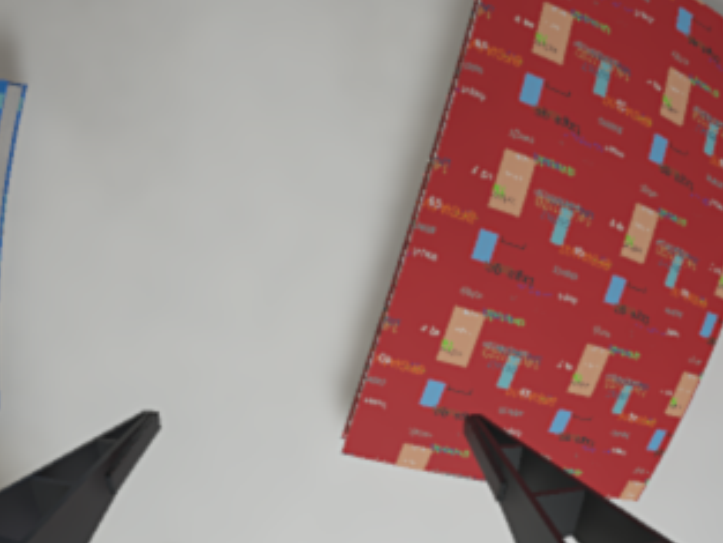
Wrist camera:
The distance of the book located at (571,218) from the point at (179,273) is about 163 millimetres.
Looking through the camera, the book located at (571,218) is about 184 millimetres away.
The point at (654,384) lies at roughly 202 millimetres from the camera.
The depth of the point at (132,352) is 202 millimetres.
The offset in depth of the point at (714,514) relative to the point at (377,449) is 42 millimetres.
